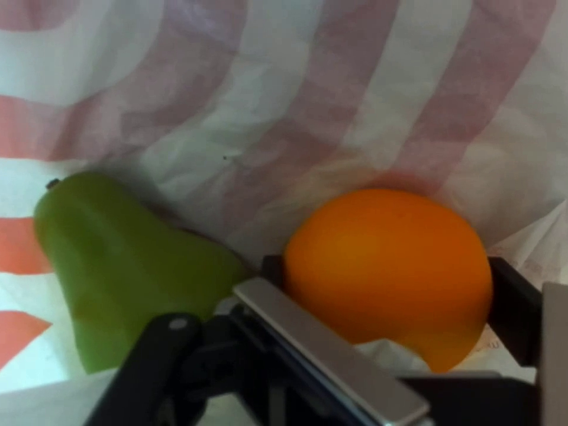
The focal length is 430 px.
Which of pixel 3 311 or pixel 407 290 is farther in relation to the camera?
pixel 3 311

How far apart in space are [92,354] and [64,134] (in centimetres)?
7.6

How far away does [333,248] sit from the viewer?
0.465 ft

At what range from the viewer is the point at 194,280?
0.15 metres

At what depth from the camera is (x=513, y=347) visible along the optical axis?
137 millimetres

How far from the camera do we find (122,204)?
0.524ft

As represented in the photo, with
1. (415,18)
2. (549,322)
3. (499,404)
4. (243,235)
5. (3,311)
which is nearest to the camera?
(499,404)

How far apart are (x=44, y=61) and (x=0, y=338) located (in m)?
0.15

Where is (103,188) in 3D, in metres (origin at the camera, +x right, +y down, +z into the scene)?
(-0.065, -0.009, 0.161)

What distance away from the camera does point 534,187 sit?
16.9 centimetres

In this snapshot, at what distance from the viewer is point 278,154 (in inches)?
6.32

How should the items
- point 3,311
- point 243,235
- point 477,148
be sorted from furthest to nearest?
point 3,311, point 243,235, point 477,148

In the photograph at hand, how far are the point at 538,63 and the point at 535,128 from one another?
2.5 cm

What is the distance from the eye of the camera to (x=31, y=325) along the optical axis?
0.712 ft

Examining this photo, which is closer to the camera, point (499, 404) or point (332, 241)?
point (499, 404)

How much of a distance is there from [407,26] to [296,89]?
39 mm

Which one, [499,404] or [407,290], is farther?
[407,290]

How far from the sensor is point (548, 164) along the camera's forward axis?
6.41 inches

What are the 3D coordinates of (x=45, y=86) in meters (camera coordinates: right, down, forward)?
(-0.077, -0.041, 0.144)

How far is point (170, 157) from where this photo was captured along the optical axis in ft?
0.53

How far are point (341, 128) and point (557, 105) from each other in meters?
0.07

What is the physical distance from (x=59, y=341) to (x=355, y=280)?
0.16 m

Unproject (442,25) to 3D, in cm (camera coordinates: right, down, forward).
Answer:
(4.9, -5.7, 13.2)
